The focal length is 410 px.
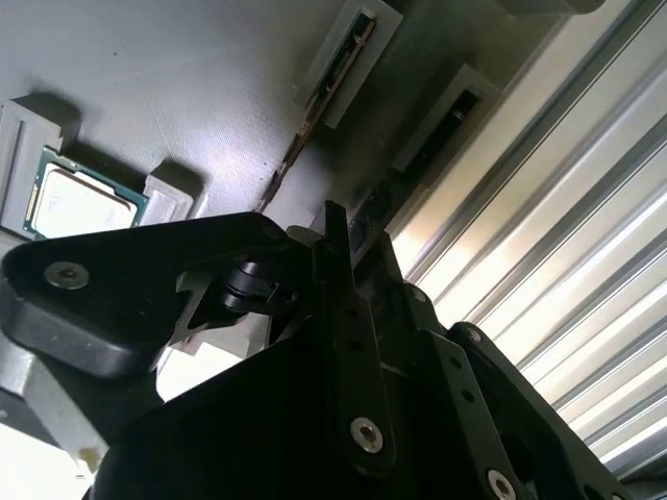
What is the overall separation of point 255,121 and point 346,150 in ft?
0.110

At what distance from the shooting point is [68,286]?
6.9 cm

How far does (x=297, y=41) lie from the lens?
130 mm

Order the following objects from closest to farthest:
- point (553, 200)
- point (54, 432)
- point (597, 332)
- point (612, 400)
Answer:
point (54, 432) < point (553, 200) < point (597, 332) < point (612, 400)

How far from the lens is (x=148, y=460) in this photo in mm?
54

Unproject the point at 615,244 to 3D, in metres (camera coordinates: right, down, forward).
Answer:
(0.121, -0.002, 0.175)

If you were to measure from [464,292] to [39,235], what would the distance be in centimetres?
17.7

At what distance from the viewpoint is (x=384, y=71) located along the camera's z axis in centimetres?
13.6

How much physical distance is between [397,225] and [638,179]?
96 millimetres

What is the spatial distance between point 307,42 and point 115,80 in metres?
0.066

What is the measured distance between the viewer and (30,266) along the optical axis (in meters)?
0.069

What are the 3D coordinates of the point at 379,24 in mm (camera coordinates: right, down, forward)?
(13, -61, 110)

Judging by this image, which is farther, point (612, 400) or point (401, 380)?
point (612, 400)

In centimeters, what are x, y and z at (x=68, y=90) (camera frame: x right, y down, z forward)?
(-8.9, -5.4, 13.8)

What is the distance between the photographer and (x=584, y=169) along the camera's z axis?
0.159 m

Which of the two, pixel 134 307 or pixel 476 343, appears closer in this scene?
pixel 134 307

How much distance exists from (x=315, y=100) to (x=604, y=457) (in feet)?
0.885

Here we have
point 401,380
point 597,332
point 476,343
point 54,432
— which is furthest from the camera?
point 597,332

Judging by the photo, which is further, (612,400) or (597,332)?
(612,400)

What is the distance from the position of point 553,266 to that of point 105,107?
18.9cm

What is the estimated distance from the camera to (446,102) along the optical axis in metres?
0.120

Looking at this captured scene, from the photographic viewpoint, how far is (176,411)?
0.205ft

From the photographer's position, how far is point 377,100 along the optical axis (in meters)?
0.140
